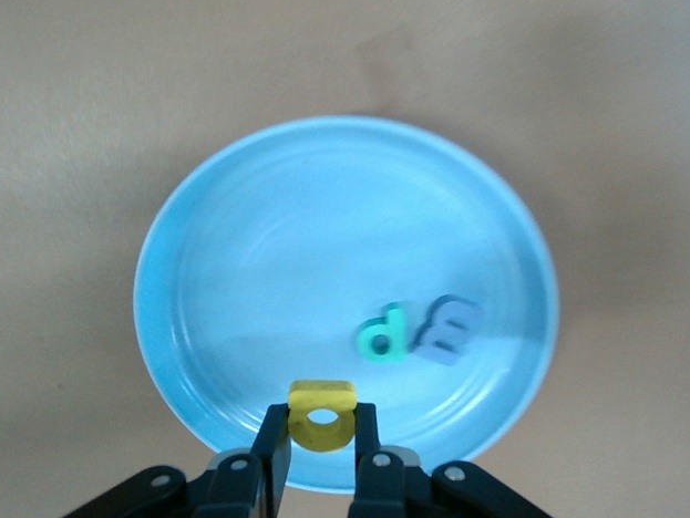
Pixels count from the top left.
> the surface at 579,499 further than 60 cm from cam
no
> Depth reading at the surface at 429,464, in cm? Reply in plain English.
Estimated at 23.0 cm.
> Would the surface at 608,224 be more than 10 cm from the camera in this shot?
yes
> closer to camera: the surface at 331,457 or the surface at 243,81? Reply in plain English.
The closer one is the surface at 243,81.
